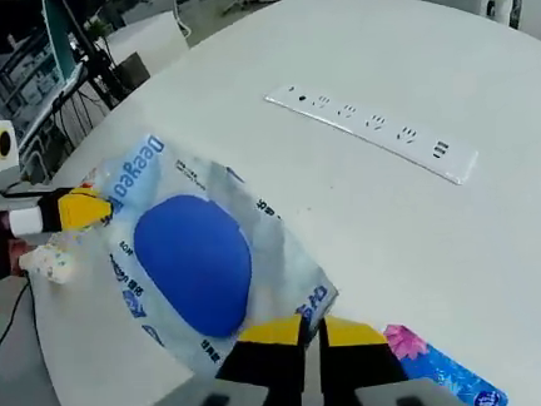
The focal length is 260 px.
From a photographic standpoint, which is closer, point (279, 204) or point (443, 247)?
point (443, 247)

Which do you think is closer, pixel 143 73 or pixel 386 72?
pixel 386 72

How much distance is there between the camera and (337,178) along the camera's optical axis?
262 millimetres

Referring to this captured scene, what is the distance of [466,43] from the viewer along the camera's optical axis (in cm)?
34.1

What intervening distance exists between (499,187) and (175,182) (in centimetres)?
30.4

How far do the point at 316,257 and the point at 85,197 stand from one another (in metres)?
0.203

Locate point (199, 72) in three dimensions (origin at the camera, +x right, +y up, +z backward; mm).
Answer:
(-165, 286, -522)

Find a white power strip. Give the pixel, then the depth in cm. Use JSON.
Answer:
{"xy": [375, 130], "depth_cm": 28.1}

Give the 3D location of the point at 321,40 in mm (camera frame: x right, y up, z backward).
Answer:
(92, 326, -452)

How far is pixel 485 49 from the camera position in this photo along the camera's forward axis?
1.043ft

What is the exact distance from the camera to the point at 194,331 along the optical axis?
15.3 cm

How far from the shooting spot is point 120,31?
2231 mm

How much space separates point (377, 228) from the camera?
0.221 metres

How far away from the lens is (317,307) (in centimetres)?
12.5

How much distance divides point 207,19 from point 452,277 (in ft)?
16.337

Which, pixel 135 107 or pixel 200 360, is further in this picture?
pixel 135 107

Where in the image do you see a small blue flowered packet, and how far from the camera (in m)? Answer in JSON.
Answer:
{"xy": [443, 371], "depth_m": 0.131}

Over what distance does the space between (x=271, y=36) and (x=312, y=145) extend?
1.305 feet

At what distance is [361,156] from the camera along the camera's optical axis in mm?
269
